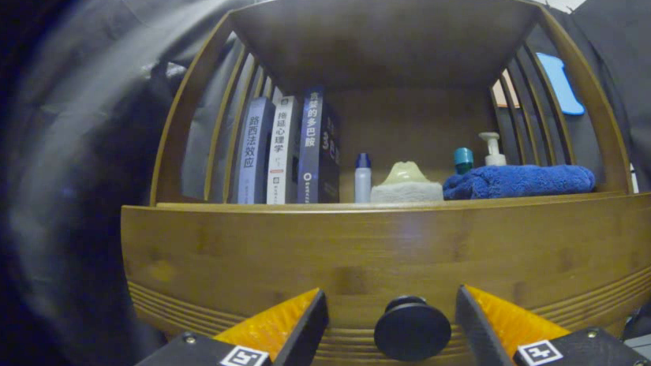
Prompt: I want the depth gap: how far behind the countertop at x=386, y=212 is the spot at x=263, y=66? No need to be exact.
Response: 34 cm

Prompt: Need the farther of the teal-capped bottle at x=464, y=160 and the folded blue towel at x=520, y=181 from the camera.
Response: the teal-capped bottle

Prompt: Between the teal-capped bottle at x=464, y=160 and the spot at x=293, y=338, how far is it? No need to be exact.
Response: 45 cm

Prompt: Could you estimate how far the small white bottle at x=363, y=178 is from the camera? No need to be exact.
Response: 46 cm

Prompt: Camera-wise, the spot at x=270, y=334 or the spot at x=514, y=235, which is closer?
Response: the spot at x=270, y=334

